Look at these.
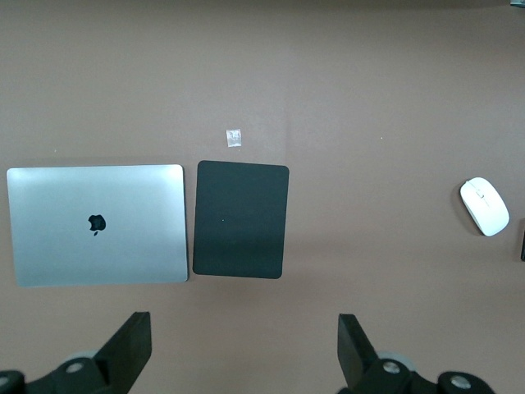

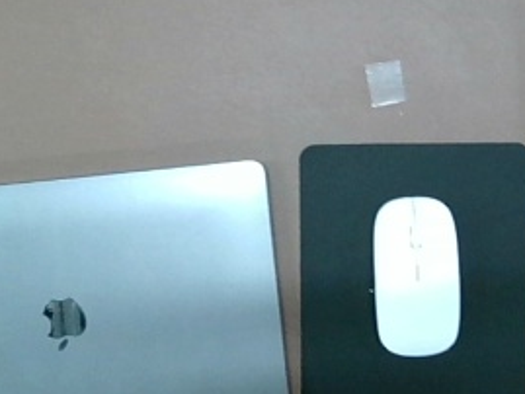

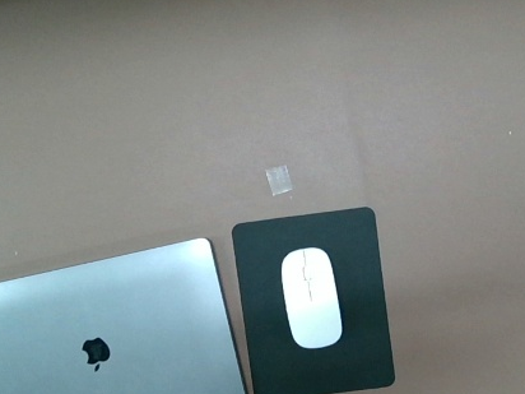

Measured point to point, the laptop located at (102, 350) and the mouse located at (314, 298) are 0.248m apart.
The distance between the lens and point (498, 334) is 0.526m.
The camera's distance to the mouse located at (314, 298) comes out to 0.535m.
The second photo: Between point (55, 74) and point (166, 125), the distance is 0.088m.
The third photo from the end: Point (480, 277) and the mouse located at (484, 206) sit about 0.139m from each other.
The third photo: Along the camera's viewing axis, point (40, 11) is 0.603m out.
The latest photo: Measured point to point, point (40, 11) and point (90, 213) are 0.234m apart.
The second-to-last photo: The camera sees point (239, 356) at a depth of 0.543m.
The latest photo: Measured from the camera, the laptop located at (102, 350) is 0.571m away.
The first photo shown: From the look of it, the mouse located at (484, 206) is 0.571m from the camera.
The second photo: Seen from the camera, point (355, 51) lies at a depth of 0.531m.
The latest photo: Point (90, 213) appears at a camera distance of 0.590m.
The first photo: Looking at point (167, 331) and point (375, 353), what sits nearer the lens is point (375, 353).
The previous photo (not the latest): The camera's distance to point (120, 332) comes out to 0.547m.
